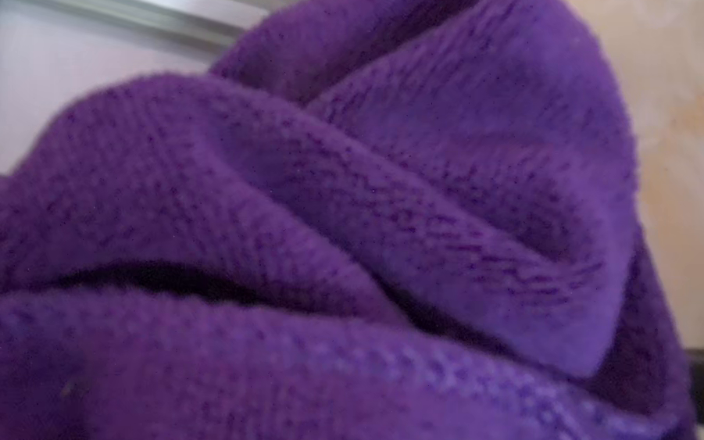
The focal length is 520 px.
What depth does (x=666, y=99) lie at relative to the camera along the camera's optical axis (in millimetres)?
176

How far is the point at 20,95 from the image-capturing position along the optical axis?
4.31 inches

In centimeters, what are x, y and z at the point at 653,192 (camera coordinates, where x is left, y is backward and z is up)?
(-8.5, -16.7, 0.6)

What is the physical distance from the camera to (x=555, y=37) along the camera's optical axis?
3.10 inches

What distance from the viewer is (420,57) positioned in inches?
2.98

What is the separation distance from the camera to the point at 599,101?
0.085 m

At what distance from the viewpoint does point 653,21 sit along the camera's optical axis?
0.181 meters

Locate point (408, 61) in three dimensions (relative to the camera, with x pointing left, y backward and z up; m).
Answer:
(-0.007, -0.077, 0.020)

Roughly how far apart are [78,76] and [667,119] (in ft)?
0.541

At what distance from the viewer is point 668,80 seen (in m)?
0.178

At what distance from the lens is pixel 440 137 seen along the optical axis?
7.8 centimetres

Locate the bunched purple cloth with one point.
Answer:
(262,355)
